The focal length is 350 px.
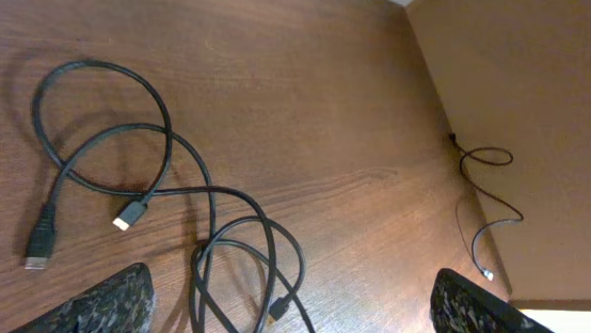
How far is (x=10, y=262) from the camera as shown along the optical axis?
0.24 metres

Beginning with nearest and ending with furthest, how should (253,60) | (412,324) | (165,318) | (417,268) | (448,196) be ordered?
(165,318)
(253,60)
(412,324)
(417,268)
(448,196)

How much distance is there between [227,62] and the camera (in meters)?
0.43

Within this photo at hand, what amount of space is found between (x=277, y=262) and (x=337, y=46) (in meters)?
0.42

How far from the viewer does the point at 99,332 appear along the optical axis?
0.07 meters

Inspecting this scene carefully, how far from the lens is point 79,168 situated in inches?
11.21

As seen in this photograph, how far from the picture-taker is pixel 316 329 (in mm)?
402

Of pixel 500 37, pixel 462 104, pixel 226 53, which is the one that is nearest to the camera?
pixel 226 53

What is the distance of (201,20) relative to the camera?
16.64 inches

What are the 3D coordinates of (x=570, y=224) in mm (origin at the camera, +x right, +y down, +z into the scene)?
(628, 133, 776)

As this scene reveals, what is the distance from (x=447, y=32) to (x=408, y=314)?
0.72 meters

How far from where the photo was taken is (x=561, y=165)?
77.2cm

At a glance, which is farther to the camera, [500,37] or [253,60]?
[500,37]

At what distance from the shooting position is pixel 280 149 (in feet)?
1.48

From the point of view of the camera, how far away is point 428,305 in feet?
1.90

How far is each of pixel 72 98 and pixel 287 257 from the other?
0.27 m

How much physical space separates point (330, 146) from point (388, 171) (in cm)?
15.7

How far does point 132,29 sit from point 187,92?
3.22 inches

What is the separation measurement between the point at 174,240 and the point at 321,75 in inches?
14.26

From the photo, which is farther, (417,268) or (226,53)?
(417,268)

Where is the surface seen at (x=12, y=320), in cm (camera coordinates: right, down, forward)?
(-18.8, 10.2, 23.1)

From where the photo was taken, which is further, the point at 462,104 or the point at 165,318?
the point at 462,104

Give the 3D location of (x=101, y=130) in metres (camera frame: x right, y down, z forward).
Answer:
(-0.171, -0.032, 0.305)
